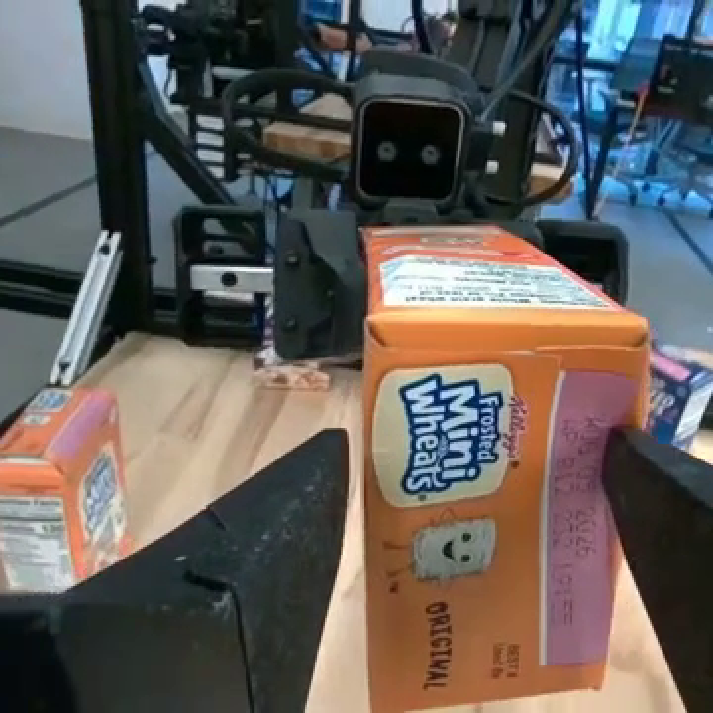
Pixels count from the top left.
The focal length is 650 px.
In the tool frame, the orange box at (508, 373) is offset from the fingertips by 0.2 centimetres right, 1.6 centimetres up and 0.0 centimetres forward.
